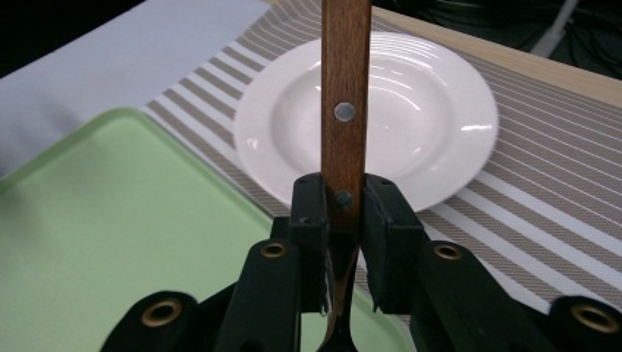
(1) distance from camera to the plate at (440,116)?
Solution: I'd estimate 26.6 centimetres.
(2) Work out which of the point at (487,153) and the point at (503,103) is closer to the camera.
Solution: The point at (487,153) is closer.
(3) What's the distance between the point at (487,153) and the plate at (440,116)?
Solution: Somewhere around 5.8 centimetres.
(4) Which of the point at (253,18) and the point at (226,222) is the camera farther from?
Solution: That would be the point at (253,18).
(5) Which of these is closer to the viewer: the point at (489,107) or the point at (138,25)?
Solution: The point at (489,107) sits closer.
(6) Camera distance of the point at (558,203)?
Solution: Around 23.1 centimetres.
